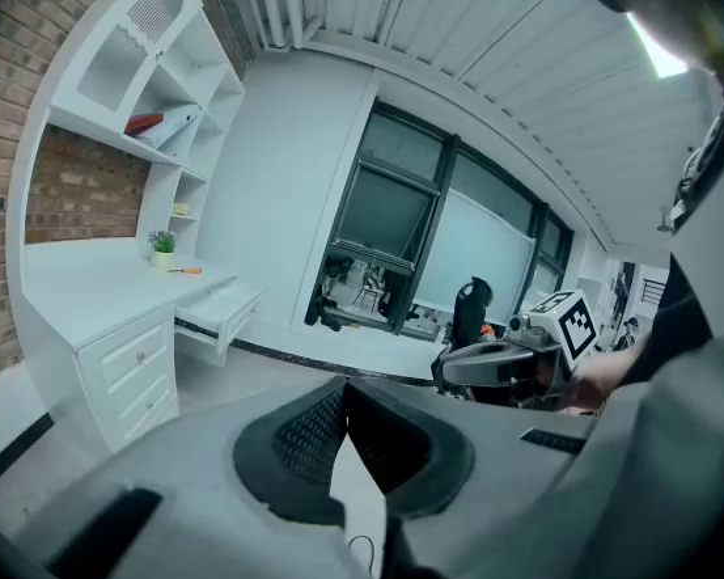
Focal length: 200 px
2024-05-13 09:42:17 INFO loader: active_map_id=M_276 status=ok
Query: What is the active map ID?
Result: M_276
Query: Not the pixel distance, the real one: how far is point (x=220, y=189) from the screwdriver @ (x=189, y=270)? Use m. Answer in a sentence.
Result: Taking depth into account, point (x=220, y=189) and the screwdriver @ (x=189, y=270) are 0.82 m apart.
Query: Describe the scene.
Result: A fisheye view shows a room with a white desk and shelving unit against a brick wall, with a small potted plant and an orange-handled tool on the desktop. One desk drawer is open, and dark-framed windows fill part of the far wall. A gripper is in the foreground, and another handheld device with a black-and-white marker cube is on the right.
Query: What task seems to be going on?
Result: Possibly putting a tool in a drawer
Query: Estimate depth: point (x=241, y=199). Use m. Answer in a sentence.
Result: Measured from the camera, point (x=241, y=199) is 1.24 m away.
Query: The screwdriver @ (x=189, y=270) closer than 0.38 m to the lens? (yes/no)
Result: No
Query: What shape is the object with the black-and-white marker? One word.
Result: Cube
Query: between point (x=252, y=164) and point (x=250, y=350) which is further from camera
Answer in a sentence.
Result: Given point (x=252, y=164) and point (x=250, y=350), the farther one from the lens is point (x=250, y=350).
